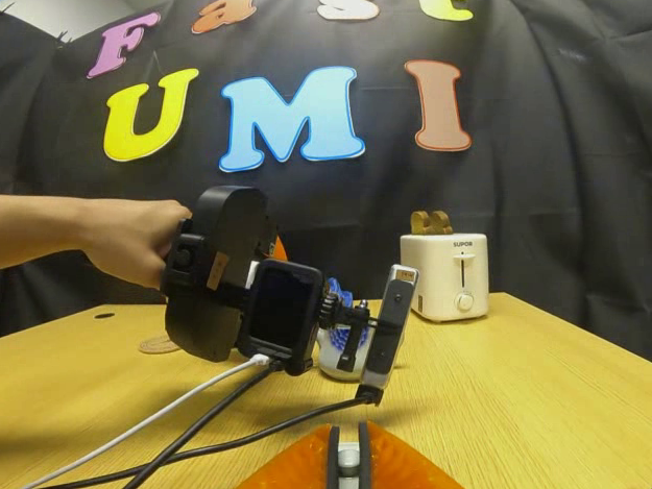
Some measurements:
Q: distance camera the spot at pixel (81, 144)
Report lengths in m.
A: 0.755 m
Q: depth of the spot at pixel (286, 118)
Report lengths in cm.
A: 78.0 cm
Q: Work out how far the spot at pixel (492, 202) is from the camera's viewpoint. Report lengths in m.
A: 0.769 m
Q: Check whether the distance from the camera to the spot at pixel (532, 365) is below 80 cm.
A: yep
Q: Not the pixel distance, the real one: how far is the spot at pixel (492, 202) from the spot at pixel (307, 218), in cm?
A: 46.7 cm
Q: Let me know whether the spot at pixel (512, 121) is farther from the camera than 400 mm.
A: yep
